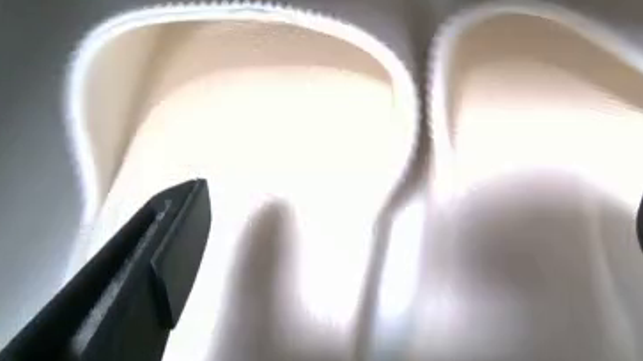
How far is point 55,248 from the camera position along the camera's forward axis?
164mm

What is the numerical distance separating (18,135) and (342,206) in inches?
4.24

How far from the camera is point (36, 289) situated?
15.8cm

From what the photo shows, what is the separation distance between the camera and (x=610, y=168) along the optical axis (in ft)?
0.485

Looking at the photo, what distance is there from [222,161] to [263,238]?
26mm

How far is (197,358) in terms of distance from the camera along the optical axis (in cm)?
12.8

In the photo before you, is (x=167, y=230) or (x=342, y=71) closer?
(x=167, y=230)

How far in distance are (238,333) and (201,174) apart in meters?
0.045

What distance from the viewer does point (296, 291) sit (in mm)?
137

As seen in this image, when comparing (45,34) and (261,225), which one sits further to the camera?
(45,34)

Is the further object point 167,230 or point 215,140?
point 215,140

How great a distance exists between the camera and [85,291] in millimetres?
89

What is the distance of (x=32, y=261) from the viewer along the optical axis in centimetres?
16.3

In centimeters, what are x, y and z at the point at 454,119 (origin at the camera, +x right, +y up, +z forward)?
(3.6, 1.7, 15.5)

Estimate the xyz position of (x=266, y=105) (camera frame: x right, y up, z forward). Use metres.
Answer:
(-0.015, 0.021, 0.164)

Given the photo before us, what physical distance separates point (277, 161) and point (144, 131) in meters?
0.038

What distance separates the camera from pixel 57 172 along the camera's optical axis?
18.0cm
